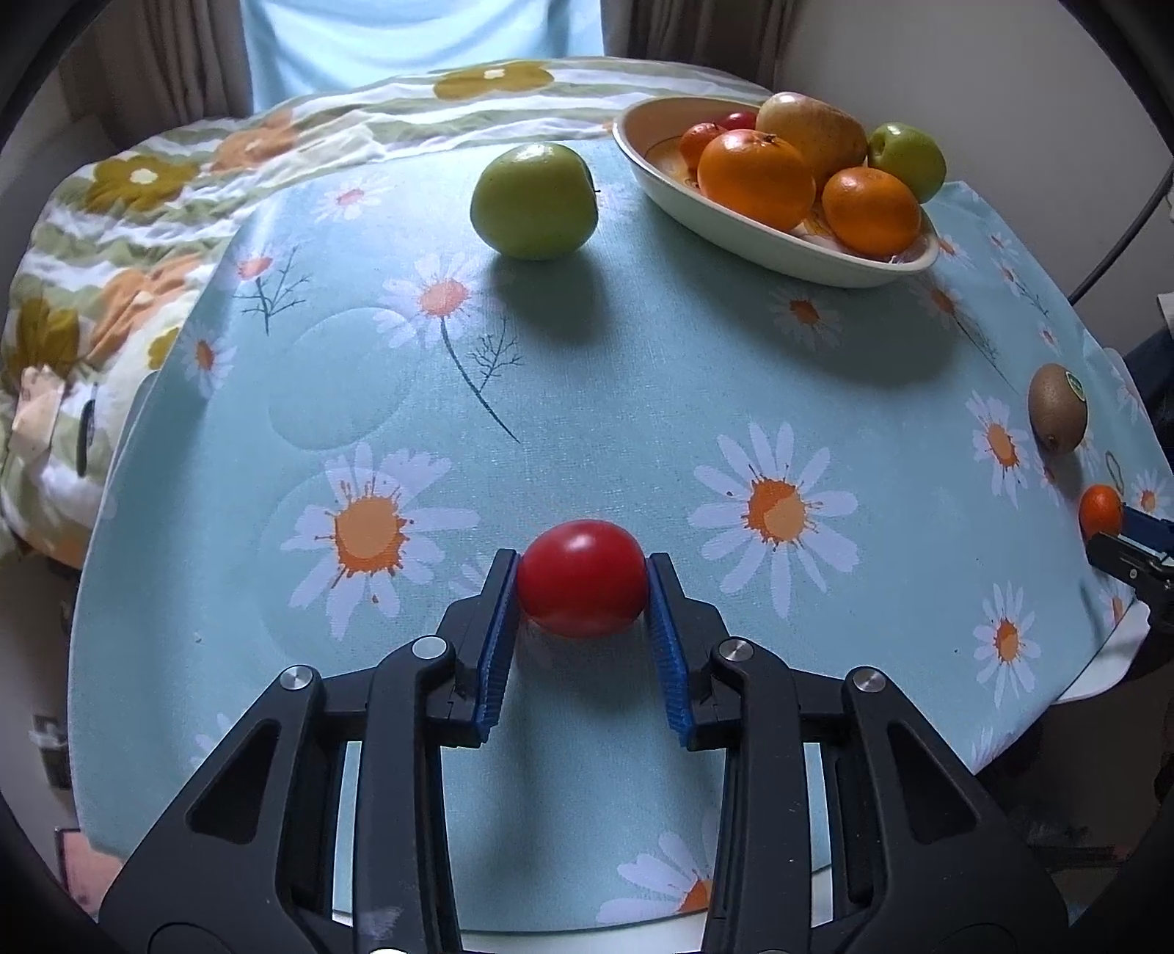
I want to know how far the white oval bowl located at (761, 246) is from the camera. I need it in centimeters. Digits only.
16.9
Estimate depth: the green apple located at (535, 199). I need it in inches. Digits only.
6.1
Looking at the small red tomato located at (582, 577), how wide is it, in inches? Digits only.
1.3
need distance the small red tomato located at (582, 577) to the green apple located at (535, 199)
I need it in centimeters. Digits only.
13.6
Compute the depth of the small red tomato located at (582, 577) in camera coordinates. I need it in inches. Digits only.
4.0
